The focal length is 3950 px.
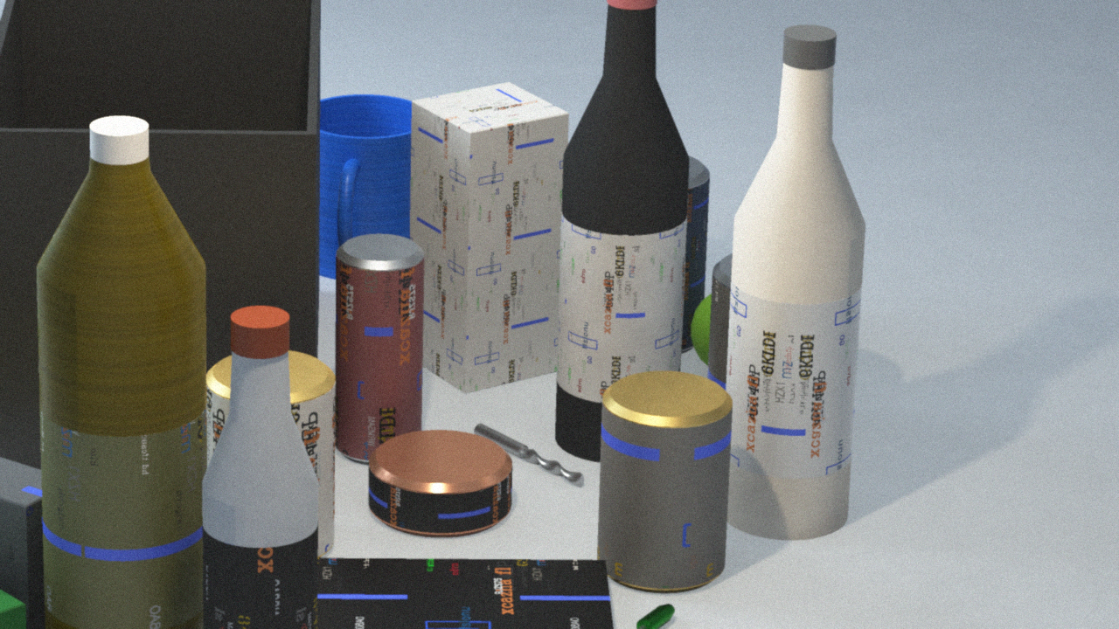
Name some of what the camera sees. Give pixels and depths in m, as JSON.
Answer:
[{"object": "can", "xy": [378, 342], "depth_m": 2.366}]

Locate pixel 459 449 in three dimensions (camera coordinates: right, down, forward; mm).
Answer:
(-59, 80, 2343)

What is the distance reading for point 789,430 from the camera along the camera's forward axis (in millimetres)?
2294

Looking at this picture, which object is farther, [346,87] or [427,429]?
[346,87]

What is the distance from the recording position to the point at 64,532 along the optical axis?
208.7cm

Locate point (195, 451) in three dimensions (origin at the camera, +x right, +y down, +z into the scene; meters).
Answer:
(-0.192, 0.072, 2.085)

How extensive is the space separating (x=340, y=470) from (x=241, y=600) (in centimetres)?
35.8

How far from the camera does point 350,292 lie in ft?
7.74

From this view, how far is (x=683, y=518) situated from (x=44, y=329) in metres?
0.40

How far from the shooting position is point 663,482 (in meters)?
2.22

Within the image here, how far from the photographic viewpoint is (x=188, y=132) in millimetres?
2297

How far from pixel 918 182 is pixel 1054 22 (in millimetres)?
414

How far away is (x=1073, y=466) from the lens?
7.973 feet

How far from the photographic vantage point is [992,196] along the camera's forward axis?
2.87m

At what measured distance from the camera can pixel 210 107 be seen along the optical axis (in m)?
2.60

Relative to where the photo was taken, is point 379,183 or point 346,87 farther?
point 346,87

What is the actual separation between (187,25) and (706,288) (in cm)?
39.7

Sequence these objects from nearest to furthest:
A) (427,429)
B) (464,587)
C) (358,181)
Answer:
(464,587) < (427,429) < (358,181)
